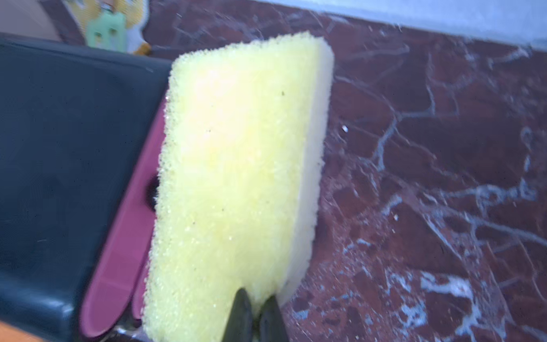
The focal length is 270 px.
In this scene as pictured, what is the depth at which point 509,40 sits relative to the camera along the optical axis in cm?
41.2

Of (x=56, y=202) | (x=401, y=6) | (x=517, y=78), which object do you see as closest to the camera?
(x=56, y=202)

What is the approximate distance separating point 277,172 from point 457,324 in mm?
325

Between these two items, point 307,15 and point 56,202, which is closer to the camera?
point 56,202

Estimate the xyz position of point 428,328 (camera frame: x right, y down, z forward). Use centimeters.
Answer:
(15.9, 15.0, 30.9)

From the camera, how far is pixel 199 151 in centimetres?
10.3

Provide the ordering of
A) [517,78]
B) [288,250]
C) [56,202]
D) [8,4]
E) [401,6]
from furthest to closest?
[401,6]
[517,78]
[8,4]
[56,202]
[288,250]

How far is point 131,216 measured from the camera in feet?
0.58

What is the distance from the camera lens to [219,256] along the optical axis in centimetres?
9.7

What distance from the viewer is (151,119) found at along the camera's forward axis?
179mm

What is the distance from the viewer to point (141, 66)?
19.0 cm

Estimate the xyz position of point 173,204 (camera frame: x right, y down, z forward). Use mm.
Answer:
(-41, 12, 108)

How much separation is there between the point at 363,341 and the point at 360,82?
300 mm

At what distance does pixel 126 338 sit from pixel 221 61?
328mm

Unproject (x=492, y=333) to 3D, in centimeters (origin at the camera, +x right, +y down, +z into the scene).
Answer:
(22.0, 15.1, 30.8)

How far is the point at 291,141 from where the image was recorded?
0.282 ft

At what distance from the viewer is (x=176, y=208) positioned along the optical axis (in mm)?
108

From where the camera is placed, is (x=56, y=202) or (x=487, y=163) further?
(x=487, y=163)

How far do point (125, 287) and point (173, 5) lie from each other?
0.44 meters

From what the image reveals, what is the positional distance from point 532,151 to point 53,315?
1.636 ft

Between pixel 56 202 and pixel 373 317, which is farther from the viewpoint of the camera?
pixel 373 317

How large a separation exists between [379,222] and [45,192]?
12.77 inches

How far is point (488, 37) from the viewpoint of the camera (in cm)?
41.4
